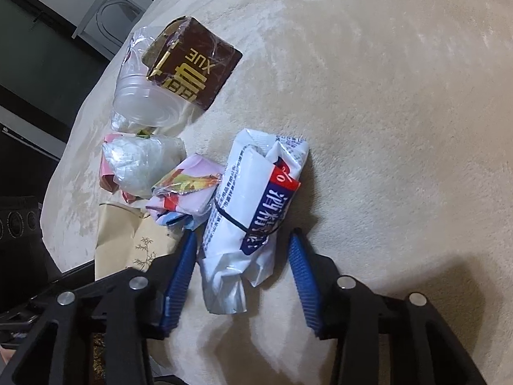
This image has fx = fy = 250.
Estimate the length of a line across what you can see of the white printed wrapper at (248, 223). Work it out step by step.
Real size ~ 3.0 cm
Opposite edges: (211, 212), (276, 232)
Size in the image = sqrt((276 - 211)**2 + (232 - 212)**2) = 68 px
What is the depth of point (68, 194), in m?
0.38
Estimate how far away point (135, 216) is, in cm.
17.6
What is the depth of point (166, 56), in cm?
14.8
